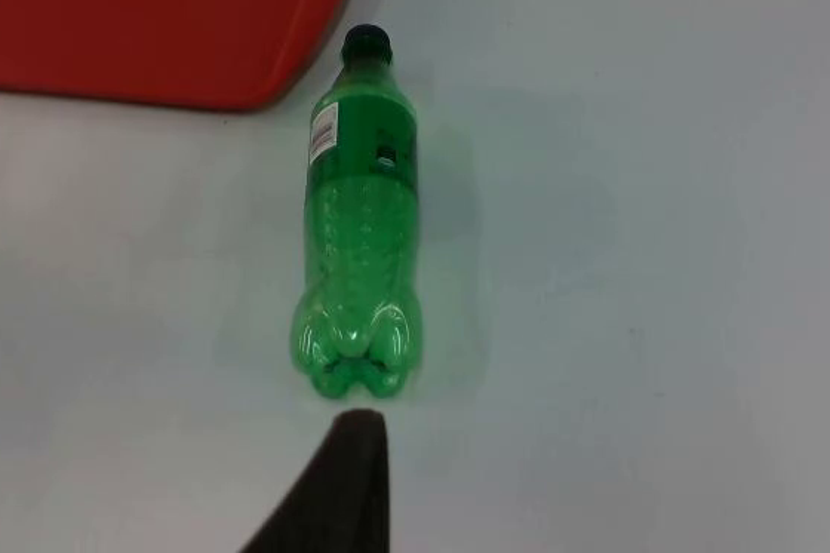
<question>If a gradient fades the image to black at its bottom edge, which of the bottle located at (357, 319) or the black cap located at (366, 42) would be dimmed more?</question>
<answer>The bottle.</answer>
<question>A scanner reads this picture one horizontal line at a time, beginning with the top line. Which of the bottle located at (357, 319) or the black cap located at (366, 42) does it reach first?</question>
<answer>The black cap.</answer>
